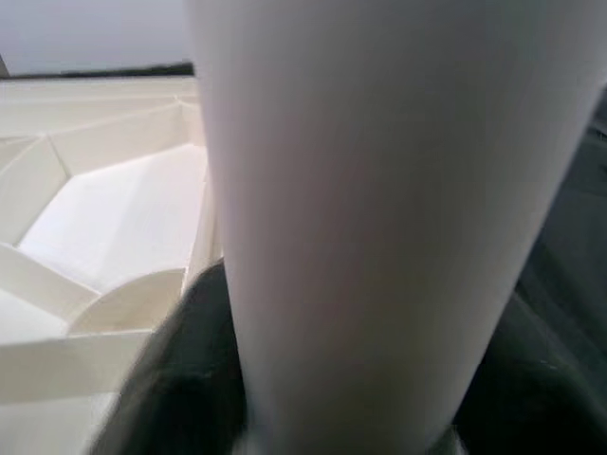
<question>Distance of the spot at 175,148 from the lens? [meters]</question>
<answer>Around 0.262 m.</answer>
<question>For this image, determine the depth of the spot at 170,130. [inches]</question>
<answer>Around 10.1 in.</answer>
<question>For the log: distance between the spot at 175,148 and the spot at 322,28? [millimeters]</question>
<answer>Around 242 mm.</answer>
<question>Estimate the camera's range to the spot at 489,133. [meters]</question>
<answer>Around 0.042 m.</answer>
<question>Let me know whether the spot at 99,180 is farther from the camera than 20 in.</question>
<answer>No.</answer>
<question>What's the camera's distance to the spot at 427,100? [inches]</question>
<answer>Around 1.6 in.</answer>
